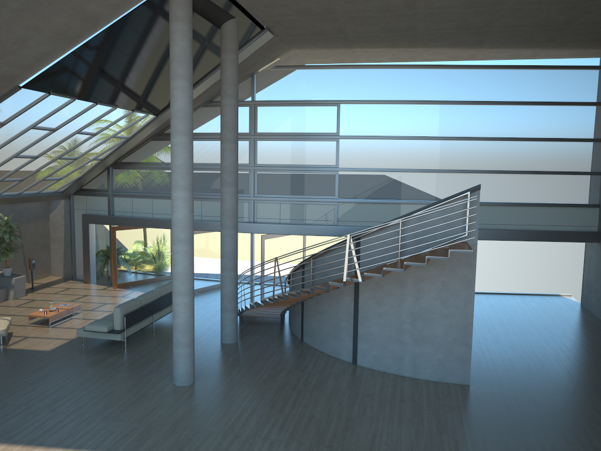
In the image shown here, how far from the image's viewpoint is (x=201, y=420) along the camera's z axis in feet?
26.2

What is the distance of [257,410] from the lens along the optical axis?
8329mm

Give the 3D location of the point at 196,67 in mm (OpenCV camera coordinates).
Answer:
(-2461, -3722, 12293)

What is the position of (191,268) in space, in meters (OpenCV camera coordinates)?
(-1.91, 0.75, 9.09)

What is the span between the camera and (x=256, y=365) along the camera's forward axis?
10234mm

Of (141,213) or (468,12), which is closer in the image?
(468,12)

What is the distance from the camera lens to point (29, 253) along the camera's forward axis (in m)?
17.1

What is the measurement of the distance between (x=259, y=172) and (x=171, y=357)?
633cm

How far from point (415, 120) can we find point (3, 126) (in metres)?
9.95

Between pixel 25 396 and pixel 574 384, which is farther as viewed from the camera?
pixel 574 384

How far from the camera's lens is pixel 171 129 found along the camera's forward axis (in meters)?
8.81

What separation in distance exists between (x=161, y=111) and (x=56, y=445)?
916cm

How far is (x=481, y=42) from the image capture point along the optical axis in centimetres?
1324

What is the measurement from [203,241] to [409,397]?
8.99 meters

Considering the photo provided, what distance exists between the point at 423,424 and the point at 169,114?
1040 centimetres

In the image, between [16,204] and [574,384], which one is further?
[16,204]

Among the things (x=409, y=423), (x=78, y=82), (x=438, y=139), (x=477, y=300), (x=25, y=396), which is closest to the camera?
(x=409, y=423)

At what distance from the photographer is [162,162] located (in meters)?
15.9

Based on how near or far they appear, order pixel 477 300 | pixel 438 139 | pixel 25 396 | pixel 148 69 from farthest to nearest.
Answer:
pixel 477 300, pixel 438 139, pixel 148 69, pixel 25 396

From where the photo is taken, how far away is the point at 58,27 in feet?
26.9

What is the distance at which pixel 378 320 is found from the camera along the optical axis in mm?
9966

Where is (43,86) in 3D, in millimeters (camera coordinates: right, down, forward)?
(-4768, -2582, 9642)

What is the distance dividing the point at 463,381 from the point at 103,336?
7326mm
